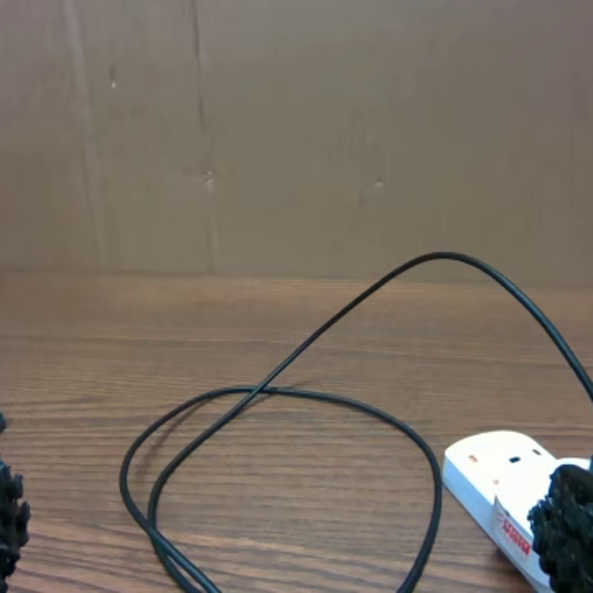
How far ahead of the fingertips is the white power strip at (499, 466), measured along the gripper's pointing direction?
[A] 17.5 centimetres
[B] 9.5 centimetres
[C] 5.2 centimetres
[A]
is the white power strip at (499, 466) on the gripper's right side
[A] No
[B] Yes
[B]
